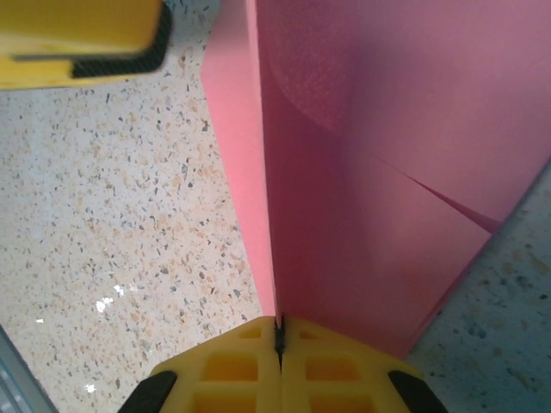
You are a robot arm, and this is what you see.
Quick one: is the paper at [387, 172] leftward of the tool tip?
no
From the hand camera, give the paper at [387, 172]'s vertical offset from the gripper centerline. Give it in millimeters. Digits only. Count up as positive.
44
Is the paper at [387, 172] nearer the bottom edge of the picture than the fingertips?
no
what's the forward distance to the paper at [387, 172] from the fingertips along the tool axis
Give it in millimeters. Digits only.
10
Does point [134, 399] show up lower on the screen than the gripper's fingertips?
yes
